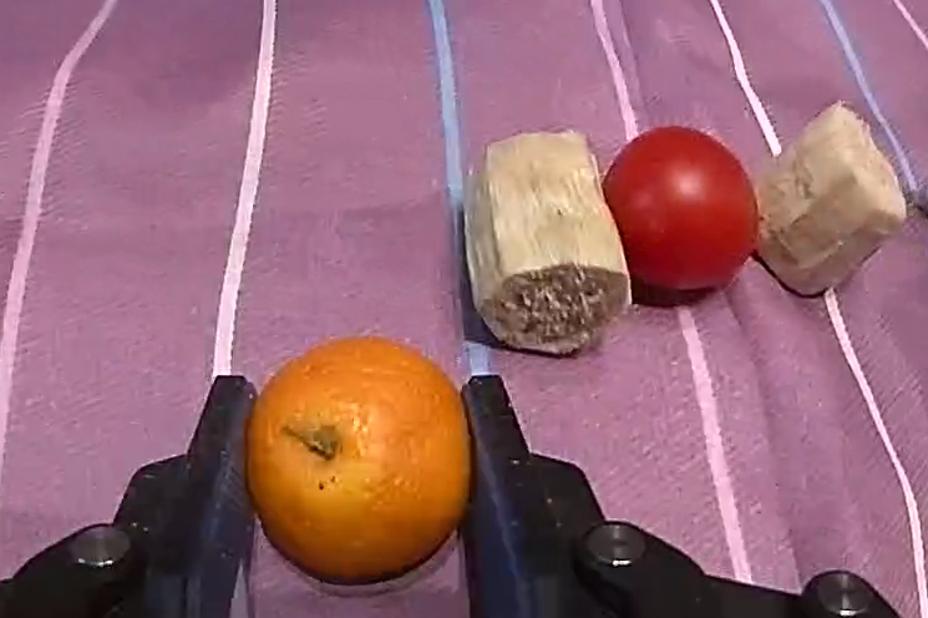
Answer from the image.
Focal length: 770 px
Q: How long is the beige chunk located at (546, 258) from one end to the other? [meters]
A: About 0.040 meters
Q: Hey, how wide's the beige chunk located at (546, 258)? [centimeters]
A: About 2.6 centimeters
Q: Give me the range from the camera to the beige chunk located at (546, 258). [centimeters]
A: About 12.1 centimeters
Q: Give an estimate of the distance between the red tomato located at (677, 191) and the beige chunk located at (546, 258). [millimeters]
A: About 32 millimeters
